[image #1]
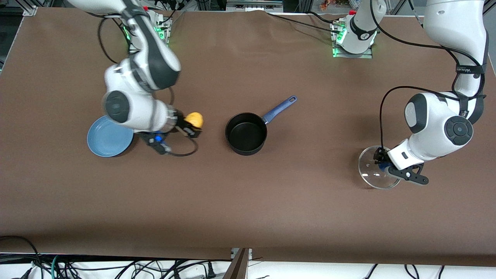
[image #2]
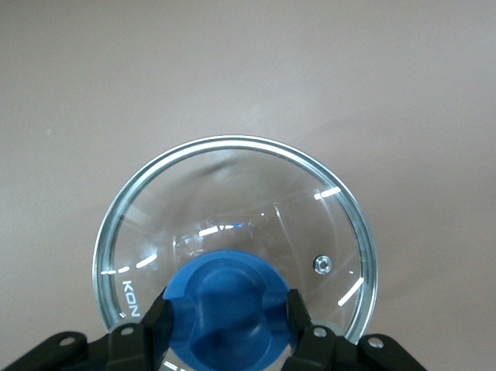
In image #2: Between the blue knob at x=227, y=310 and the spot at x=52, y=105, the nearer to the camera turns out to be the blue knob at x=227, y=310.
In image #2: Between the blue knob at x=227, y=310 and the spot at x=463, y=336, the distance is 267 millimetres.
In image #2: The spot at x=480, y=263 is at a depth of 279 millimetres.
